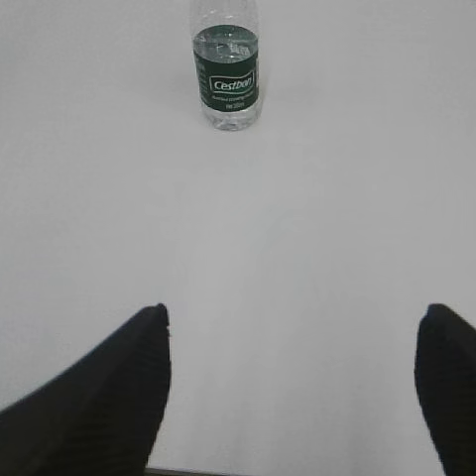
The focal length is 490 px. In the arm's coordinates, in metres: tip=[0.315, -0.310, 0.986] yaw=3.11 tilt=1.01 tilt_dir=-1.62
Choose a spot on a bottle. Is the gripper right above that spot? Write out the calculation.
Bottle: at (224, 25)
Going straight down, the gripper lands at: (275, 454)
Error right in the image: about -0.044 m
Error up in the image: about 0.312 m
Image right, in the arm's axes = (cos(yaw), sin(yaw)) = (cos(3.11), sin(3.11)) = (-1.000, 0.032)
Image up, in the arm's axes = (-sin(yaw), cos(yaw)) = (-0.032, -1.000)
Move = error right * image right + error up * image up = -0.044 * (-1.000, 0.032) + 0.312 * (-0.032, -1.000) = (0.034, -0.313) m
New position = tip + move = (0.315, -0.310) + (0.034, -0.313) = (0.349, -0.623) m
Length of the move = sqrt(0.034^2 + (-0.313)^2) = 0.315 m
Lined up (within 0.02 m)? 0.315 >= 0.02, so no
